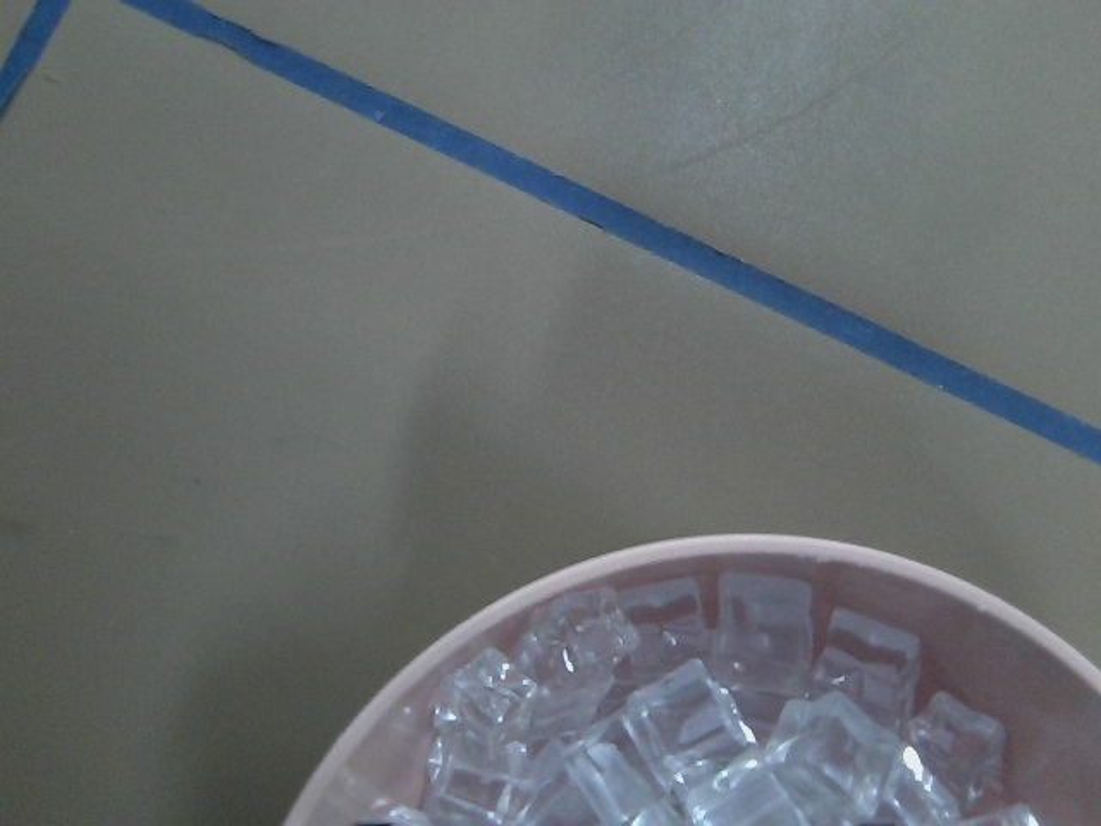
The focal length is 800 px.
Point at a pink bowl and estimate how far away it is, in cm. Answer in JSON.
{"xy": [991, 654], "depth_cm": 17.5}
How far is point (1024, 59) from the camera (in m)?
0.258
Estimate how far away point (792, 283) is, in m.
0.255
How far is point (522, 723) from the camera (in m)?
0.204
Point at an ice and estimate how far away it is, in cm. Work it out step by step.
Location: (957, 740)
Opposite edges: (927, 707), (996, 781)
Apparent size = sqrt((996 - 927)^2 + (781 - 707)^2) = 101 px
True size ≈ 2.5 cm
Depth = focal length * true size / apparent size = 800 * 2.5 / 101 = 19.8 cm
